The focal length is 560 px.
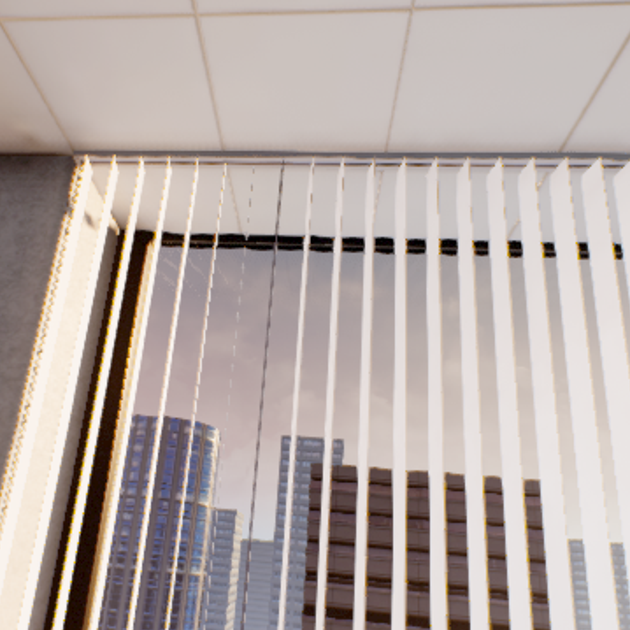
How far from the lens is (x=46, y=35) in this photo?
1.43 m

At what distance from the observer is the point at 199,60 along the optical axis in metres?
1.50

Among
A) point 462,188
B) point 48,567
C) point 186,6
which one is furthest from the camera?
point 462,188

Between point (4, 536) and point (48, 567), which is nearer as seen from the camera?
point (4, 536)

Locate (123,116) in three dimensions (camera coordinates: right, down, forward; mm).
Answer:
(-579, -584, 1680)

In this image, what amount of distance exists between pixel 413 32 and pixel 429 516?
5848cm

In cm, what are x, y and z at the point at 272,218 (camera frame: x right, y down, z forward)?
(-17, -35, 214)

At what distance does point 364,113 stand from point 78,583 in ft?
5.55

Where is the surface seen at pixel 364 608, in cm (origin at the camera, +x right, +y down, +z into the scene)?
(445, 2777, 5145)

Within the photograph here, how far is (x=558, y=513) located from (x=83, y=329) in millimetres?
61812

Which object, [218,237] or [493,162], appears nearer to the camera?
[493,162]

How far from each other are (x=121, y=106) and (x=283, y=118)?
1.55ft

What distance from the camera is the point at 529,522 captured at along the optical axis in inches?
2170

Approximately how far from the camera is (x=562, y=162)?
1.80m

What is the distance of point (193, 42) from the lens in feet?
4.77

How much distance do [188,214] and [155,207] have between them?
0.13 m

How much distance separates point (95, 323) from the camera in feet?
6.59

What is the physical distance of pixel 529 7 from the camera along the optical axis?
4.53ft

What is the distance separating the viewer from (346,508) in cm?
5526

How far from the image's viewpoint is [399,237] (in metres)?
2.24

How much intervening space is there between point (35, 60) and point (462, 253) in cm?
161

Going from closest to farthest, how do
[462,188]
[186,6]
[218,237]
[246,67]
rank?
[186,6] → [246,67] → [462,188] → [218,237]

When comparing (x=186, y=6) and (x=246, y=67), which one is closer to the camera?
(x=186, y=6)
